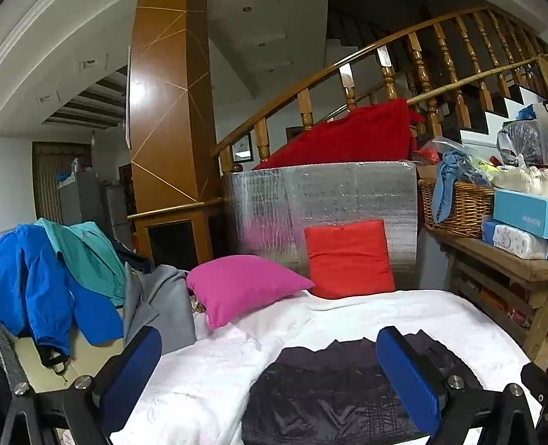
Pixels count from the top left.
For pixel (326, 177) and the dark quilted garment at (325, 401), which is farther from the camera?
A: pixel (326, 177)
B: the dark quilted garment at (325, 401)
A
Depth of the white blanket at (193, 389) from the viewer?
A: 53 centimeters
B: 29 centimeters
A
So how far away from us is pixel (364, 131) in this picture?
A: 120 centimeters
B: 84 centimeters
A
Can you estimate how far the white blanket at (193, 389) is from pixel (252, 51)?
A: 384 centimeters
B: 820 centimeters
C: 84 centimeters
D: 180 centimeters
A
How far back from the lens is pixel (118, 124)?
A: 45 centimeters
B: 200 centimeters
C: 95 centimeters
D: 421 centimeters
D
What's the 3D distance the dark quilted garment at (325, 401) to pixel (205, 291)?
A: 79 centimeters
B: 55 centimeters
B
